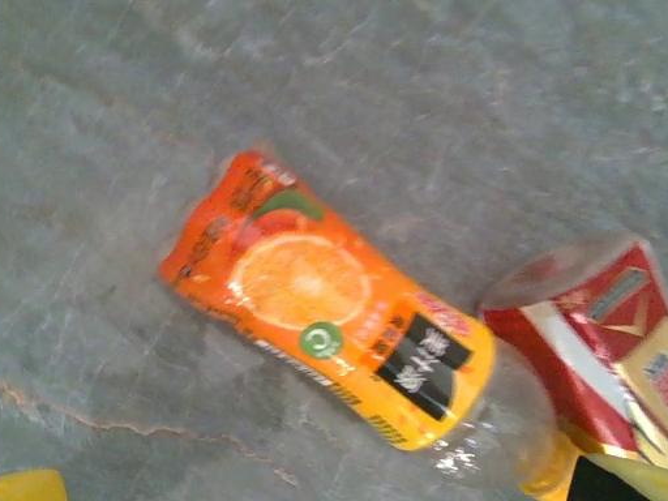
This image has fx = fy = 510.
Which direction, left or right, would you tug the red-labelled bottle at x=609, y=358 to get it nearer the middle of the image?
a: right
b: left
b
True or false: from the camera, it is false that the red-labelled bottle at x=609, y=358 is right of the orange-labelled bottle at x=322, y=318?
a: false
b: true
a
